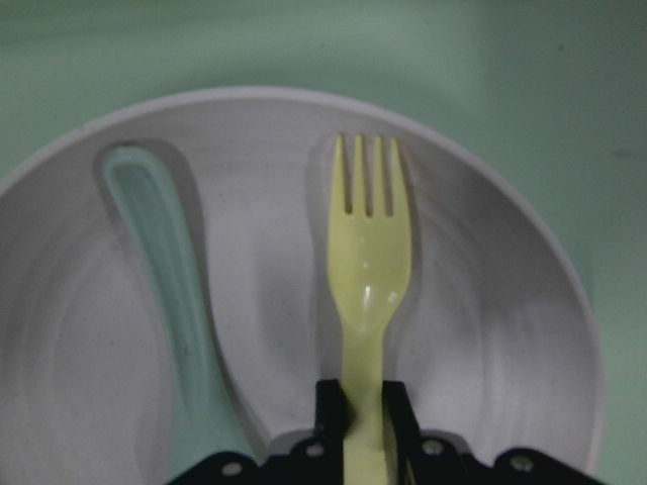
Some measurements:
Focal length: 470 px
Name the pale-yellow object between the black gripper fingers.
A fork
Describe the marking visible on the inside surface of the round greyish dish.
It has faint curved rings that follow its round shape.
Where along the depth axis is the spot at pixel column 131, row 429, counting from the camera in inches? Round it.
The spot at pixel column 131, row 429 appears at a camera distance of 6 inches.
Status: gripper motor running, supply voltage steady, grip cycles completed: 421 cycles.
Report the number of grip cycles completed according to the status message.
The gripper has completed 421 cycles.
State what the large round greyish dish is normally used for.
Holding or serving food
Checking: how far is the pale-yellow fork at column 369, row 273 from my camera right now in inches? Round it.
Looking through the camera, the pale-yellow fork at column 369, row 273 is about 5 inches away.
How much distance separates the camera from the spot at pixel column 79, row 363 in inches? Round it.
The camera depth at the spot at pixel column 79, row 363 is 6 inches.
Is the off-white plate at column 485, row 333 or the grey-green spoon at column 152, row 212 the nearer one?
Looking at the off-white plate at column 485, row 333 and the grey-green spoon at column 152, row 212, what sits nearer the lens is the grey-green spoon.
